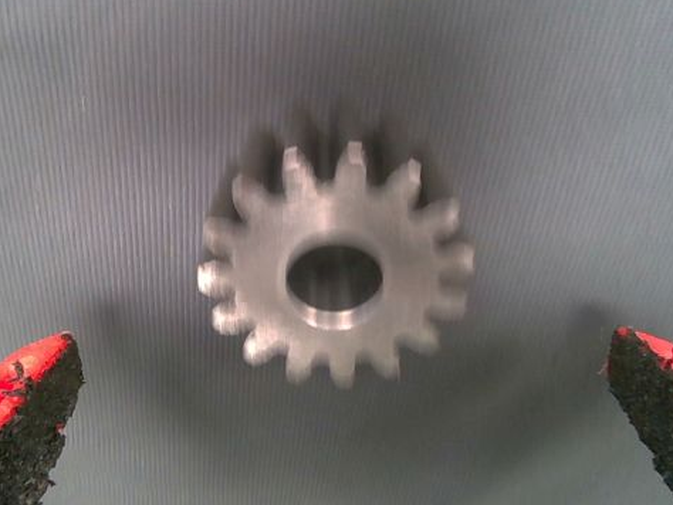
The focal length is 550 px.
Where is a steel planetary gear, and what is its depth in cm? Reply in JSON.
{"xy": [342, 212], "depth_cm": 7.6}
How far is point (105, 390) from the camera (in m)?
0.127
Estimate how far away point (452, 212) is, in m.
0.075
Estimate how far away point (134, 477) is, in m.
0.142
